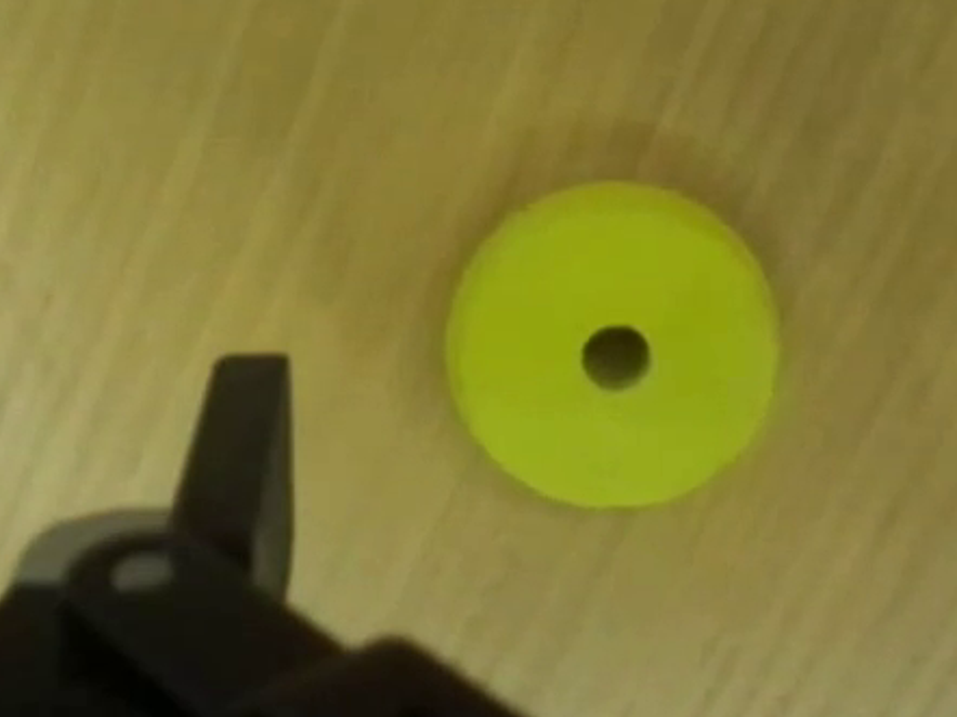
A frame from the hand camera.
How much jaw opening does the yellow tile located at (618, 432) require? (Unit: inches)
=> 1.4 inches
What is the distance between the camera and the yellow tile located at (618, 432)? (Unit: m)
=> 0.175 meters
